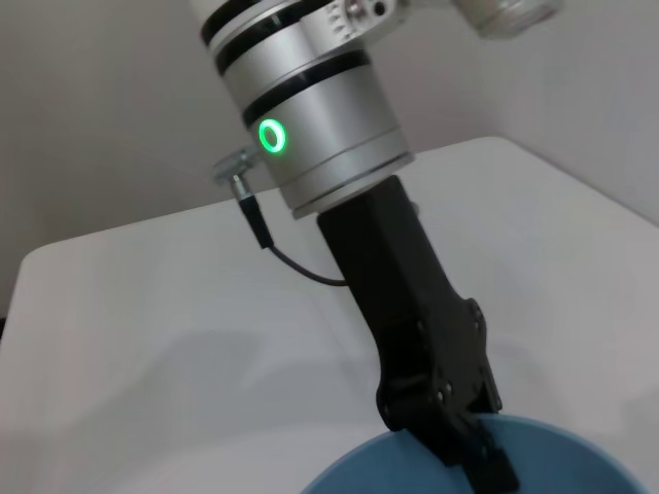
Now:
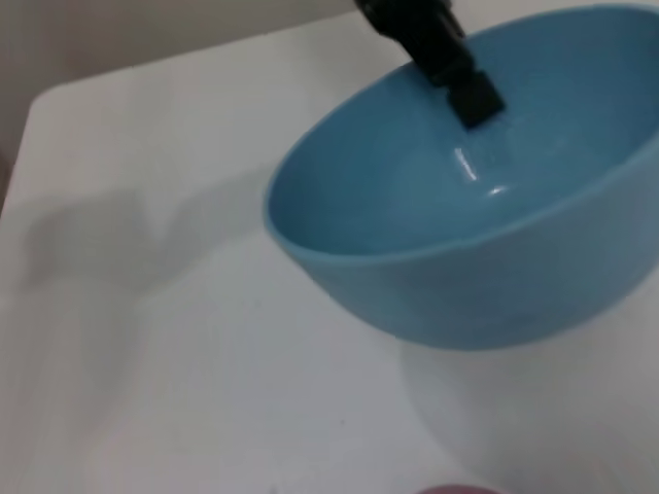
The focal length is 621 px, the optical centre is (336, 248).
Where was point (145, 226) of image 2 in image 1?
[126, 365]
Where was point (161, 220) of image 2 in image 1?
[140, 359]
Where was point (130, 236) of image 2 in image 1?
[113, 373]
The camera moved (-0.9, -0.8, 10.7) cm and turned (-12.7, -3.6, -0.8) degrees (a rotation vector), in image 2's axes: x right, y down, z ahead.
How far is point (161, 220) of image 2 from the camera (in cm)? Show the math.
In image 1: (140, 359)
Lens distortion: small
With the camera's turn undone = (140, 359) rotated by (12.7, 3.6, 0.8) degrees = (184, 217)
Shift in x = 184 − 161 = 23 px
Pixels from centre = 184 − 336 = -152 px
Depth = (focal length × move right − pixels from centre × move ahead) / shift = (621 × (-0.9) − (-152) × 10.7) / 23 = (-558.9 − (-1626.4)) / 23 = 1067.5 / 23 = 46.4 cm
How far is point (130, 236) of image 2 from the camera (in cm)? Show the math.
In image 1: (113, 373)
Lens distortion: small
With the camera's turn undone = (113, 373) rotated by (12.7, 3.6, 0.8) degrees = (159, 230)
Shift in x = 159 − 130 = 29 px
Pixels from centre = 159 − 336 = -177 px
Depth = (focal length × move right − pixels from centre × move ahead) / shift = (621 × (-0.9) − (-177) × 10.7) / 29 = (-558.9 − (-1893.9)) / 29 = 1335 / 29 = 46.0 cm
